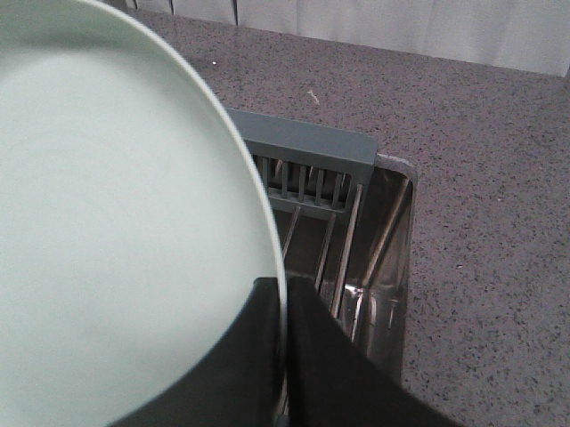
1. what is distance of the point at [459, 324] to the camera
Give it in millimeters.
277 millimeters.
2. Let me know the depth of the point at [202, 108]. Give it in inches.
5.5 inches.
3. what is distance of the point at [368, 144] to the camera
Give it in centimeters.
38.5 centimeters.
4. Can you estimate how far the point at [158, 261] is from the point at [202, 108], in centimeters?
5.3 centimeters.
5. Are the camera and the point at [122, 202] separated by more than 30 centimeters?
No.
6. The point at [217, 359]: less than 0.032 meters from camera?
No.
